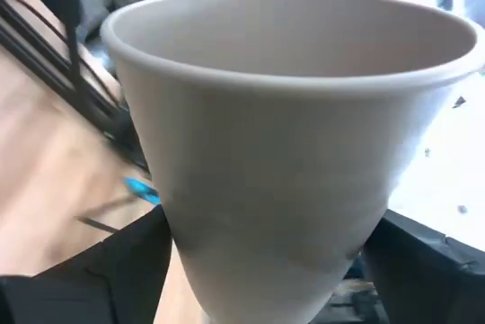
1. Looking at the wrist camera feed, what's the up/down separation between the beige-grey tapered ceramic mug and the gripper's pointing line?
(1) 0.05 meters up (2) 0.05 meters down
1
